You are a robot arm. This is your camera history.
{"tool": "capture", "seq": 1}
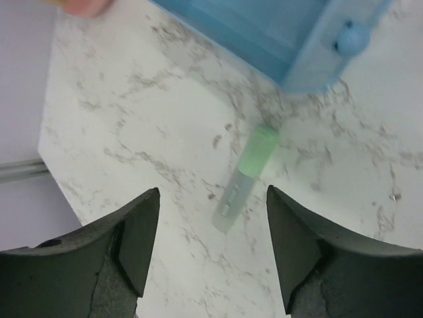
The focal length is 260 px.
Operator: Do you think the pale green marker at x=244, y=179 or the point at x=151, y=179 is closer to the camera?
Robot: The nearer to the camera, of the pale green marker at x=244, y=179 and the point at x=151, y=179, is the pale green marker at x=244, y=179.
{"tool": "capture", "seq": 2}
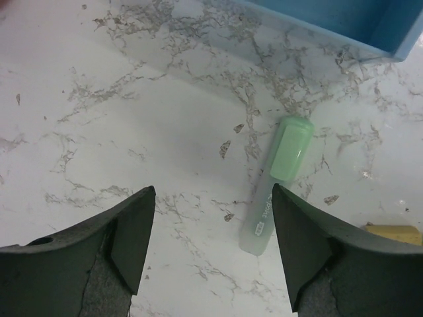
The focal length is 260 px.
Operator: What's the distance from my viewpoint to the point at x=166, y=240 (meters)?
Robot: The picture puts the point at x=166, y=240 at a depth of 0.258m.
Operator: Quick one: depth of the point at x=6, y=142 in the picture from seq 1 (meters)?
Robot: The point at x=6, y=142 in the picture from seq 1 lies at roughly 0.528m from the camera.
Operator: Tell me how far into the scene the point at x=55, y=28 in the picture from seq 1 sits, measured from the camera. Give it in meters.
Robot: The camera sees the point at x=55, y=28 in the picture from seq 1 at a depth of 0.446m.
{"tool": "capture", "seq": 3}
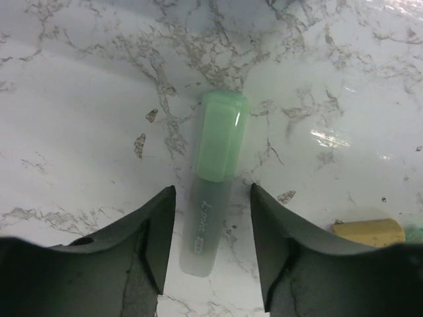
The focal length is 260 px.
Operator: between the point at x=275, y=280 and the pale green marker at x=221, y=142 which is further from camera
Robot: Of the point at x=275, y=280 and the pale green marker at x=221, y=142, the one farther from the camera is the pale green marker at x=221, y=142.
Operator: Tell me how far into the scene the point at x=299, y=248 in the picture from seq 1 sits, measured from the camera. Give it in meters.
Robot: From where the picture was taken, the point at x=299, y=248 in the picture from seq 1 is about 0.090m away.
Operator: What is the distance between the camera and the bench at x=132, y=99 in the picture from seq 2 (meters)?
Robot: Seen from the camera, the bench at x=132, y=99 in the picture from seq 2 lies at a depth of 0.229m.
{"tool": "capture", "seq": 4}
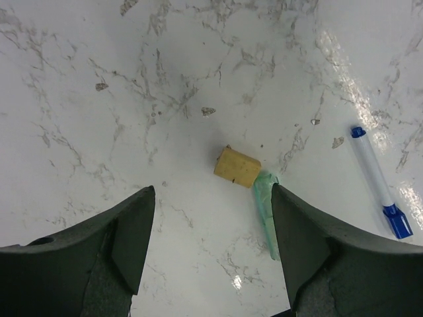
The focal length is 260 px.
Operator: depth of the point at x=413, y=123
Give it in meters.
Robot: The picture puts the point at x=413, y=123 at a depth of 0.192m.
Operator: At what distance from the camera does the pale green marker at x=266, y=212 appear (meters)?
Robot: Measured from the camera, the pale green marker at x=266, y=212 is 0.216m away.
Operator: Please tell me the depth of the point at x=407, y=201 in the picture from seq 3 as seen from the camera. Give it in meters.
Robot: Looking through the camera, the point at x=407, y=201 in the picture from seq 3 is about 0.136m away.
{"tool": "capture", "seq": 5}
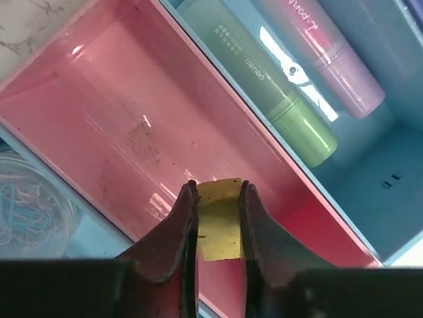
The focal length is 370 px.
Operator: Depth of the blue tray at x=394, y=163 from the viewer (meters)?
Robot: Along the camera's viewing axis, the blue tray at x=394, y=163 is 0.215m out.
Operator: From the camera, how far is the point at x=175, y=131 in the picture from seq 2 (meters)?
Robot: The estimated depth of the point at x=175, y=131 in the picture from seq 2 from the camera is 0.225m.
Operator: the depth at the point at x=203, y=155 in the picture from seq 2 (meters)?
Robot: Along the camera's viewing axis, the point at x=203, y=155 in the picture from seq 2 is 0.222m out.
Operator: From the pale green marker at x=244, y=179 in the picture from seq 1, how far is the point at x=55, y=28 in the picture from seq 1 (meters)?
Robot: The Euclidean distance from the pale green marker at x=244, y=179 in the picture from seq 1 to the point at x=55, y=28 in the picture from seq 1 measures 0.443m.
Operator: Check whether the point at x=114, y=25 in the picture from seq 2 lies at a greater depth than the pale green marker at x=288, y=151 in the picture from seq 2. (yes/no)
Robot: yes
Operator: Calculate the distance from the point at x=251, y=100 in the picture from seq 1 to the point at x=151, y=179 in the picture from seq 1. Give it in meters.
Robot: Measured point to point, the point at x=251, y=100 in the picture from seq 1 and the point at x=151, y=179 in the picture from seq 1 are 0.179m apart.
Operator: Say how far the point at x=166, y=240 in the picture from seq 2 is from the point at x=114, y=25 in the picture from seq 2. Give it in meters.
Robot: A straight line from the point at x=166, y=240 in the picture from seq 2 to the point at x=114, y=25 in the picture from seq 2 would be 0.201m long.
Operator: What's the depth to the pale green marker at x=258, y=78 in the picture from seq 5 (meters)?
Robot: Relative to the camera, the pale green marker at x=258, y=78 in the picture from seq 5 sits at a depth of 0.198m.
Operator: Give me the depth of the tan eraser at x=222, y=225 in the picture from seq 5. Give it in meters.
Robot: The picture puts the tan eraser at x=222, y=225 in the picture from seq 5 at a depth of 0.148m.
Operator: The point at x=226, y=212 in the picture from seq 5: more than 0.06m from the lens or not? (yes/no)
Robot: yes
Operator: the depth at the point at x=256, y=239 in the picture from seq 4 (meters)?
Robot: Measured from the camera, the point at x=256, y=239 in the picture from seq 4 is 0.241m away.
